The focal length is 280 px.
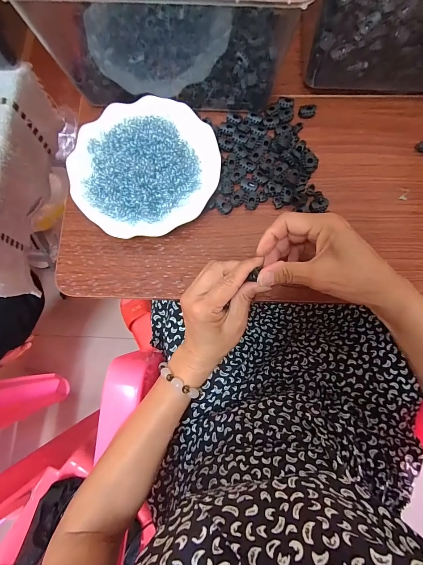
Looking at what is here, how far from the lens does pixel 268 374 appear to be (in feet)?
1.444

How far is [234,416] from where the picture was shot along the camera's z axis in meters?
0.371

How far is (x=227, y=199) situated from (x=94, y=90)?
225 mm

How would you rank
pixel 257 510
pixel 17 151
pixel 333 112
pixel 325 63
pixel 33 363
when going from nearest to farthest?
pixel 257 510, pixel 325 63, pixel 333 112, pixel 17 151, pixel 33 363

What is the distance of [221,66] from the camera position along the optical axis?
0.370 metres

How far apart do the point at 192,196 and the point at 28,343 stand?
0.754m

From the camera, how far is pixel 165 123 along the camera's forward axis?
35.0 cm

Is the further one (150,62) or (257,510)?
(150,62)

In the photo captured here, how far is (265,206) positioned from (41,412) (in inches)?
35.01

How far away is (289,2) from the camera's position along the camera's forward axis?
0.237 metres

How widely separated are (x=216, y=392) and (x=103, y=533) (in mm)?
196

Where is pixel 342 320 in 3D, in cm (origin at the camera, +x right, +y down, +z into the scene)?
(23.5, 6.8, 49.7)

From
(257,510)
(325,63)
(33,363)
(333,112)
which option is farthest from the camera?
(33,363)

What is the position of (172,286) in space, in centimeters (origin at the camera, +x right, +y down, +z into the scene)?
(-4.8, 0.5, 34.4)

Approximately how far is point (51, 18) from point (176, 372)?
0.595m

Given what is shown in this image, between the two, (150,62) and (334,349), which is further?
(334,349)

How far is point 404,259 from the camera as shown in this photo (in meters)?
0.335

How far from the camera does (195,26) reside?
37.5 centimetres

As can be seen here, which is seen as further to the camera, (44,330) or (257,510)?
(44,330)

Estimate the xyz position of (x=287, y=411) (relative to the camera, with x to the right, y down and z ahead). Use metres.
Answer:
(0.105, 0.179, 0.386)

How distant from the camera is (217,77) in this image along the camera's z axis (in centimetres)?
37.1

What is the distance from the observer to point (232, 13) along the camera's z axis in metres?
0.361

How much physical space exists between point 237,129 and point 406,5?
0.208 metres
